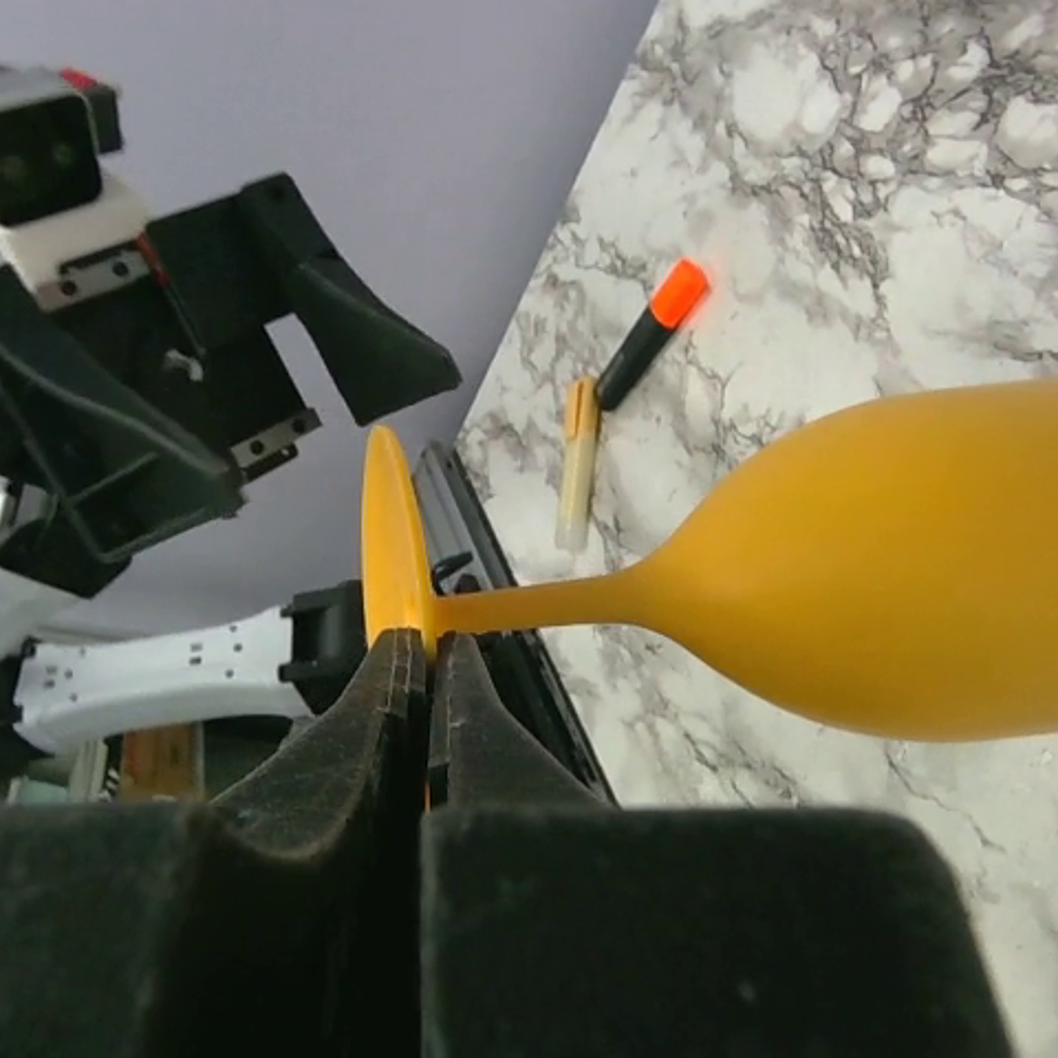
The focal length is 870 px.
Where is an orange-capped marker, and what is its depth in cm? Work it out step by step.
Location: (684, 292)
Opposite edges: (598, 403), (700, 267)
Size in pixels = sqrt((700 - 598)**2 + (403 - 267)**2) = 170 px
Real size ~ 10.6 cm
Distance from the camera = focal length * real size / size in pixels = 870 * 10.6 / 170 = 54.2 cm
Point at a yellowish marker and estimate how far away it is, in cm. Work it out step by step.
Location: (580, 413)
Opposite edges: (572, 552), (585, 378)
Size in pixels = sqrt((585 - 572)**2 + (552 - 378)**2) = 174 px
Real size ~ 11.7 cm
Distance from the camera = focal length * real size / size in pixels = 870 * 11.7 / 174 = 58.5 cm
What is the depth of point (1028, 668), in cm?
16.0
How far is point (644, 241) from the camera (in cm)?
58.0
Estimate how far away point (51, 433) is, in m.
0.278
